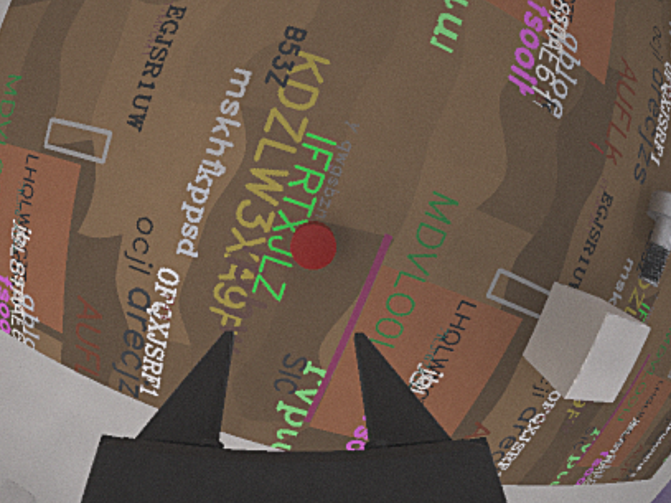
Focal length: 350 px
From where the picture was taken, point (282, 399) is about twenty-one centimetres away.
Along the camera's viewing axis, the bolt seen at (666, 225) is seventeen centimetres out.
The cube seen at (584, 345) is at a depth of sixteen centimetres.
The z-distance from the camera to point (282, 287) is nineteen centimetres.
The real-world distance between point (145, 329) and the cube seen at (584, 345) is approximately twenty-six centimetres.
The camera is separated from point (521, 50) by seventeen centimetres.
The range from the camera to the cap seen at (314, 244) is seventeen centimetres.
